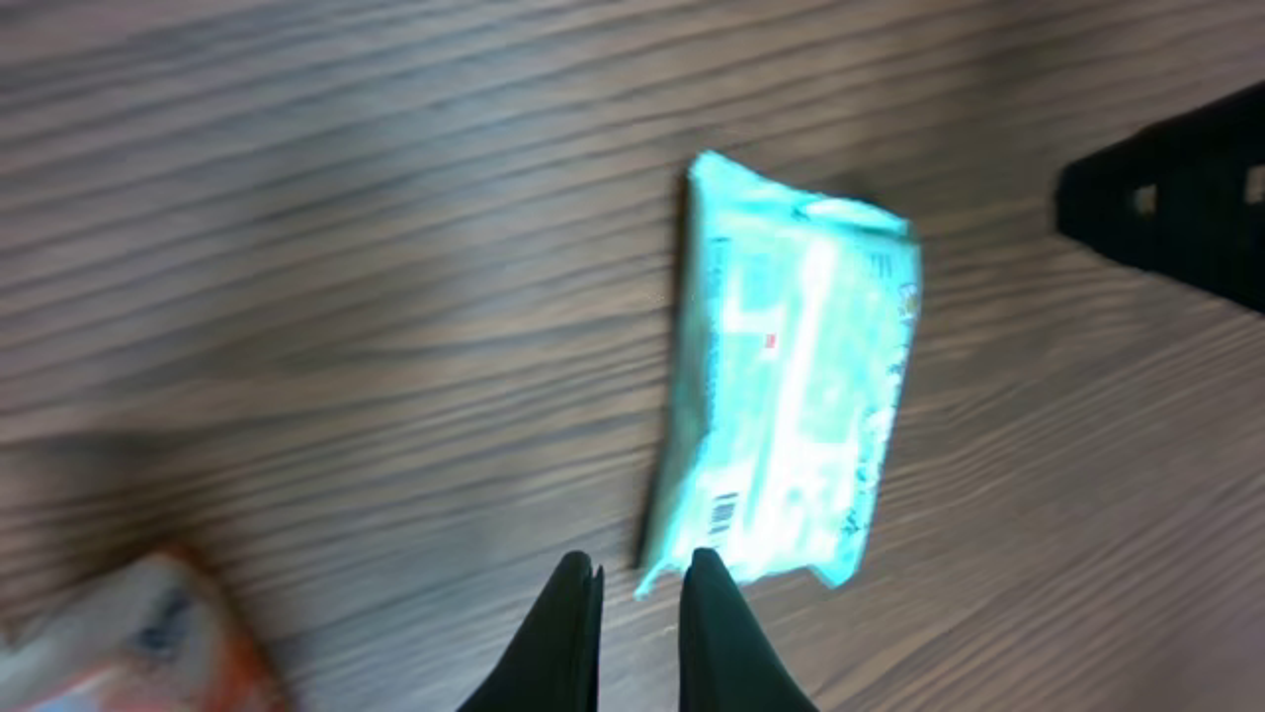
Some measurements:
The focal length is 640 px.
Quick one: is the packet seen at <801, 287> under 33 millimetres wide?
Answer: no
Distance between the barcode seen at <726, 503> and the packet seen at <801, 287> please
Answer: 67 millimetres
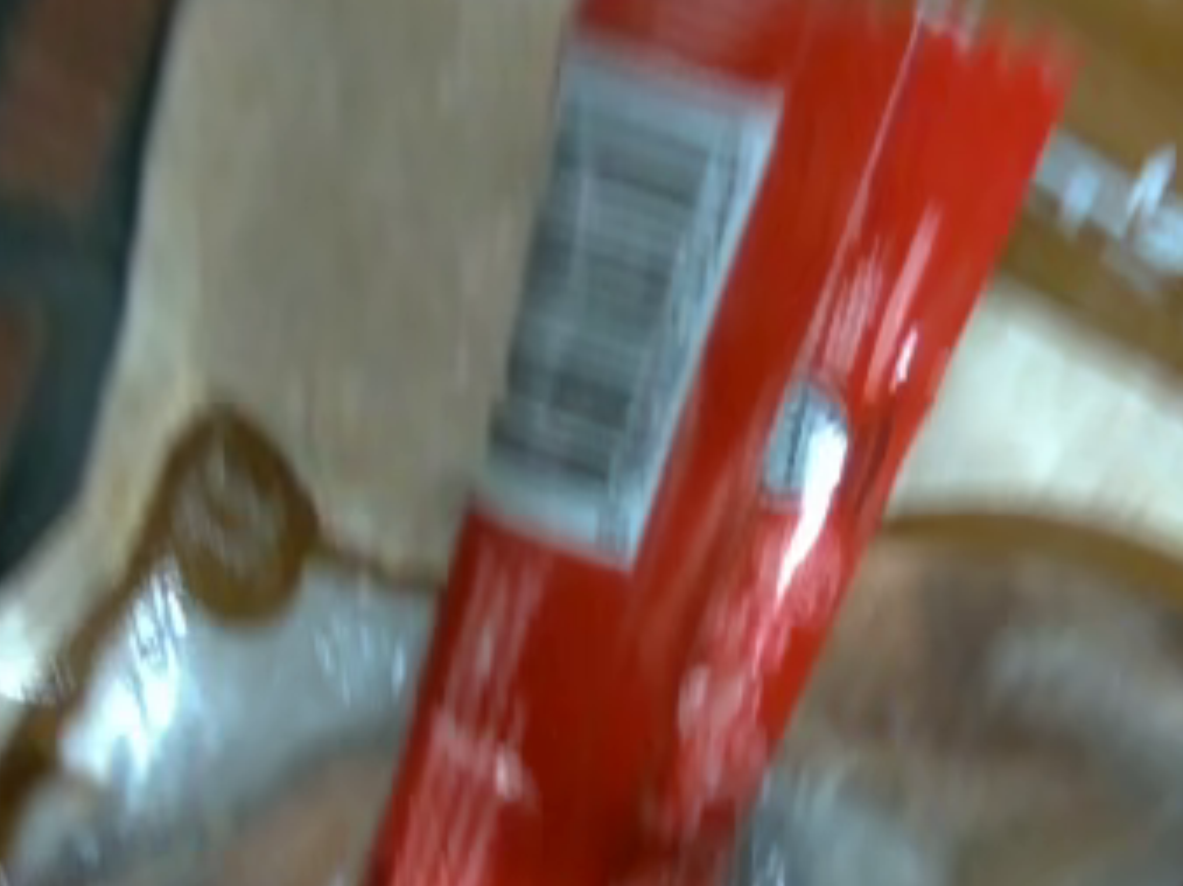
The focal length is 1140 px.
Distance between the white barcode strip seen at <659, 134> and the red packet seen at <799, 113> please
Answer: 10 millimetres
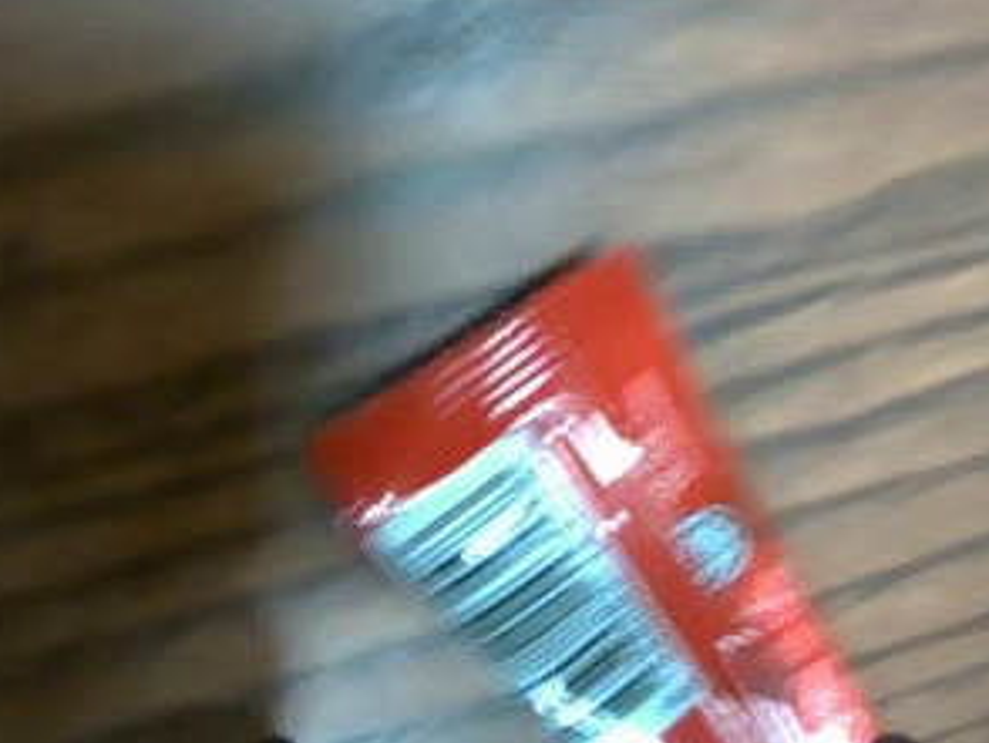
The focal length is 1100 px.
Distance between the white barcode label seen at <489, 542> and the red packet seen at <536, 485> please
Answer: 7 millimetres
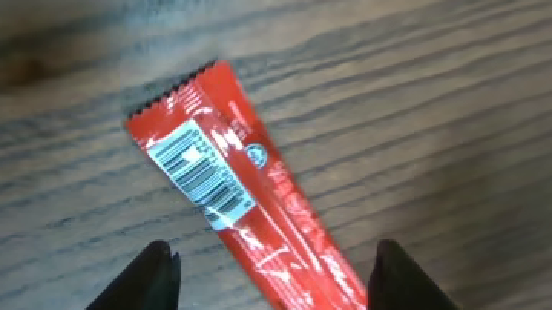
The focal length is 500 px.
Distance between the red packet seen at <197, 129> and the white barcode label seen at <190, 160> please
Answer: 9 millimetres
